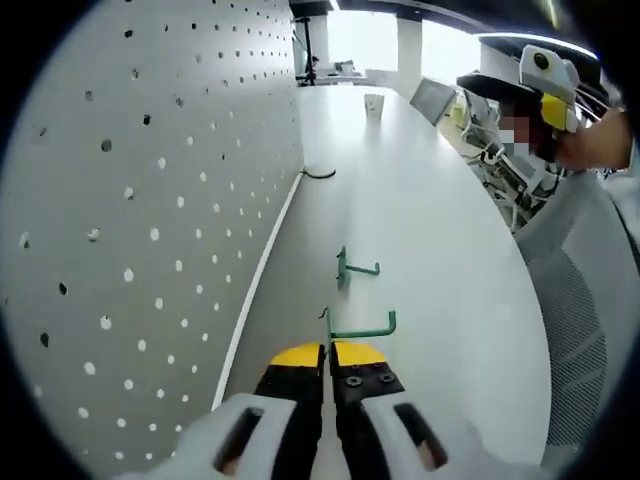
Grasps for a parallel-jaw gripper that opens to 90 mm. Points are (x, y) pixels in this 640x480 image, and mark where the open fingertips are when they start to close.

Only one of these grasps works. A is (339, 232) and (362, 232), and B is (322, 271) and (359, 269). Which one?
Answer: B

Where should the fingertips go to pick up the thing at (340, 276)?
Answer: [[326, 269], [356, 270]]

